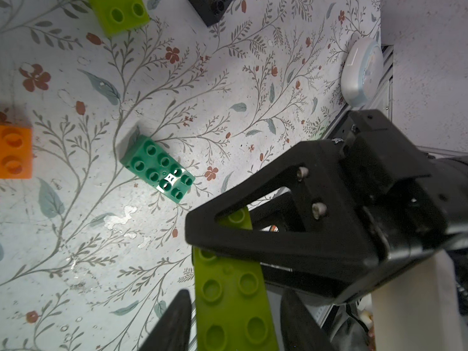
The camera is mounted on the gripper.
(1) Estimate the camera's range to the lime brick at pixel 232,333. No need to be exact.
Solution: 8 centimetres
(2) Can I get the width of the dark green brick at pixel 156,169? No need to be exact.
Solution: 3 centimetres
